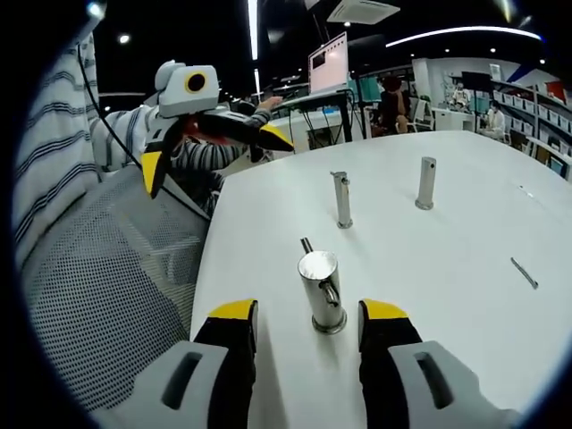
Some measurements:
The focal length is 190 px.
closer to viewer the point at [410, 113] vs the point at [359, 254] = point at [359, 254]
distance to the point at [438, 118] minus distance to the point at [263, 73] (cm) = -206.0
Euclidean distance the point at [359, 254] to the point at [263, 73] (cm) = 602.1
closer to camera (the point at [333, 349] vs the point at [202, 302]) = point at [333, 349]
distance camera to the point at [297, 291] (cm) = 15.3
